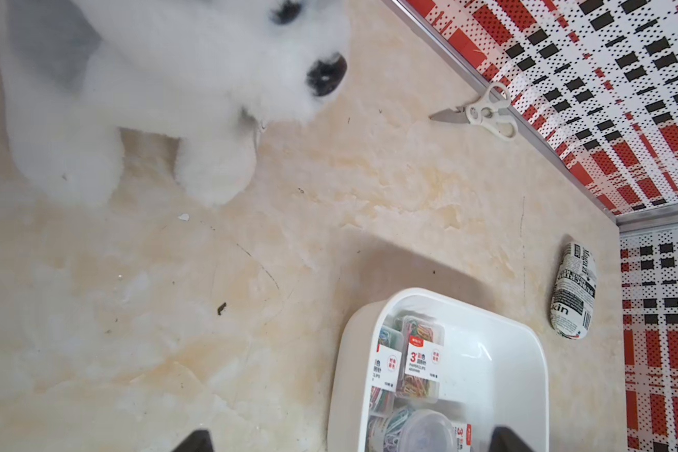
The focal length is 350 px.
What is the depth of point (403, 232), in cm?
37.3
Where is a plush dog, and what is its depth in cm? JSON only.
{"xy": [171, 78], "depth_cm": 12.7}
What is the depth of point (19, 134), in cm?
17.9
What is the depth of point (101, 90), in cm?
15.1
